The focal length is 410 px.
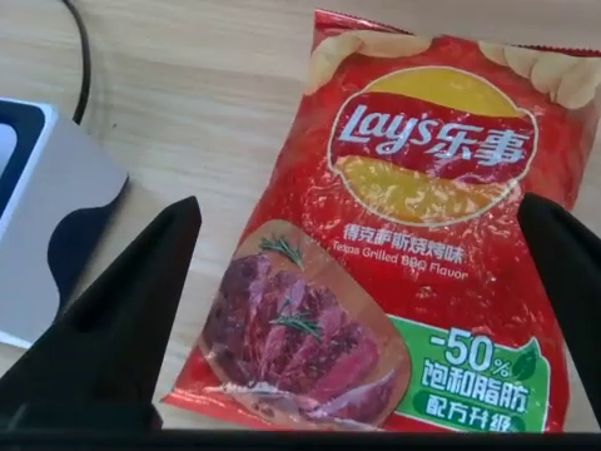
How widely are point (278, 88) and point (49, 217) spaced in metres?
0.16

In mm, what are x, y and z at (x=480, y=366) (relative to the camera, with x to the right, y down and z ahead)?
(64, 50, 139)

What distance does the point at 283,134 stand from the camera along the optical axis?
0.27 metres

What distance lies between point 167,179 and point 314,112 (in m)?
0.12

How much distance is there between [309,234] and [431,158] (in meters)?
0.06

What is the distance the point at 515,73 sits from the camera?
0.560 feet

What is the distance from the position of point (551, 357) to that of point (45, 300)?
0.758ft

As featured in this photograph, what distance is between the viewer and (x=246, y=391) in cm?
16.3

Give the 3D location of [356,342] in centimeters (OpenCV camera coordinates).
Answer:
(2.1, 4.3, 15.0)

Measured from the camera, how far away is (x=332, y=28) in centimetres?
20.7

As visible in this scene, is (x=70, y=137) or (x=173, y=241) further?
(x=70, y=137)

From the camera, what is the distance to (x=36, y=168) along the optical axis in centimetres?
19.9

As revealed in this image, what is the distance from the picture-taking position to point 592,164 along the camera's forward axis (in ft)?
0.72

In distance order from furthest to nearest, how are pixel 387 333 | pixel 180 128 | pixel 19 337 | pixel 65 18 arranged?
pixel 65 18 > pixel 180 128 > pixel 19 337 > pixel 387 333

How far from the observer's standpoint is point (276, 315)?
162mm

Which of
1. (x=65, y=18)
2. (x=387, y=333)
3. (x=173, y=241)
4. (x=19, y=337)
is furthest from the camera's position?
(x=65, y=18)

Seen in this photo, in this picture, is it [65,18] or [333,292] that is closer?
[333,292]

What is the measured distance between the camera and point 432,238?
0.15 metres

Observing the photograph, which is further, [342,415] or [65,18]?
[65,18]

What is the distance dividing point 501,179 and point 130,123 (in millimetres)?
240

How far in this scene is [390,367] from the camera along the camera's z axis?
0.477ft

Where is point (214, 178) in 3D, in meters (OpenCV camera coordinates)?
(-0.052, -0.029, 0.259)

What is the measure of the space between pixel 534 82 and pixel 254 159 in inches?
6.30
